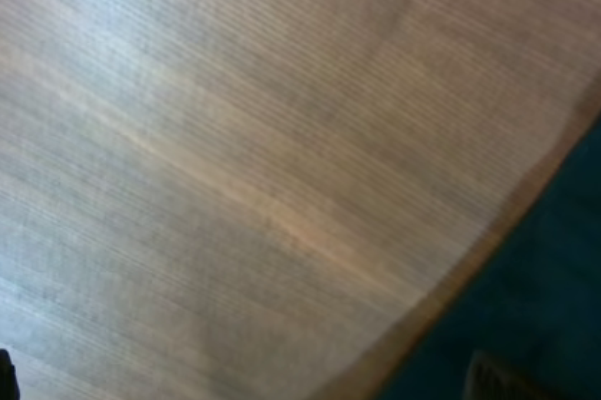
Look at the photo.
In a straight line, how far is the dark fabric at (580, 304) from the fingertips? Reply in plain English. Straight-line range from the fingertips to the dark fabric at (580, 304): 16 cm.
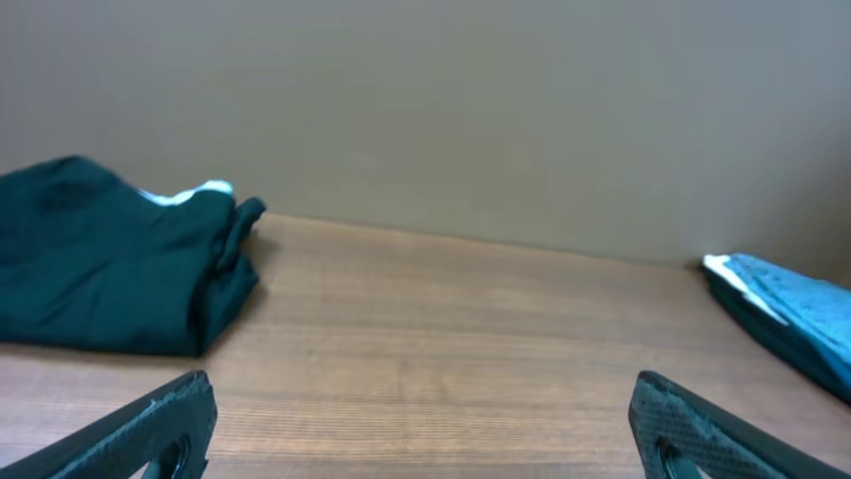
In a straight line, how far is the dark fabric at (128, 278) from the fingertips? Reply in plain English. Straight-line range from the fingertips to the dark fabric at (128, 278): 34 cm.
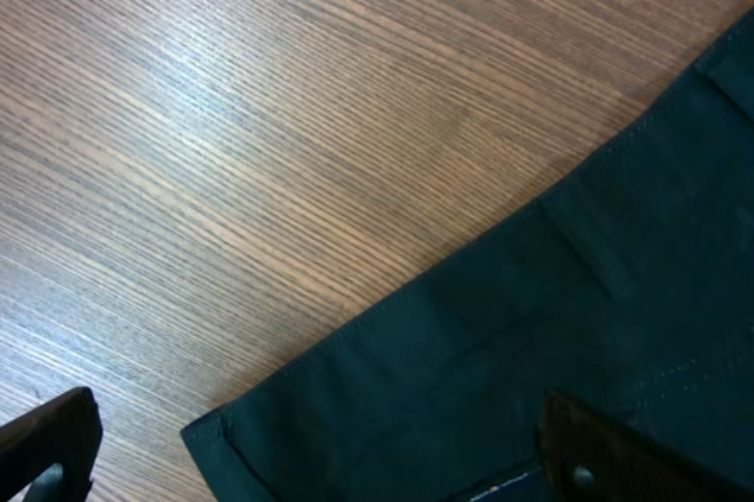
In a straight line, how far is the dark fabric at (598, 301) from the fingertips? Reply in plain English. Straight-line range from the fingertips to the dark fabric at (598, 301): 15 cm.
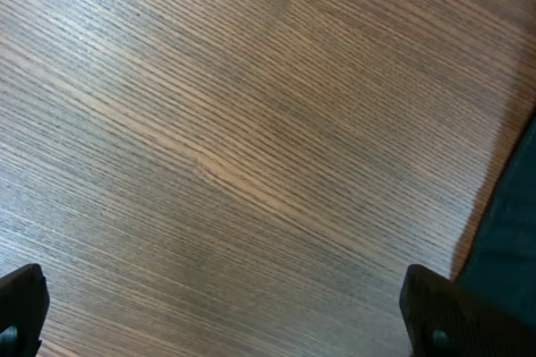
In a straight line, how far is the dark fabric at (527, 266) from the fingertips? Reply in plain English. Straight-line range from the fingertips to the dark fabric at (527, 266): 20 cm.
